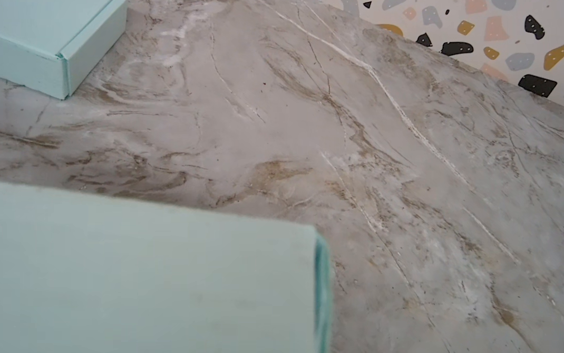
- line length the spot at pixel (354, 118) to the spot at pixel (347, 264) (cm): 16.4
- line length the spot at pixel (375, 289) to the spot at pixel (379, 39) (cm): 35.2
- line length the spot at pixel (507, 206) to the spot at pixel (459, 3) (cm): 29.2
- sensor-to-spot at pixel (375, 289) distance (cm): 29.2
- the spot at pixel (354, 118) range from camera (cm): 39.5
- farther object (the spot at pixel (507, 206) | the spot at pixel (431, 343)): spot at pixel (507, 206)
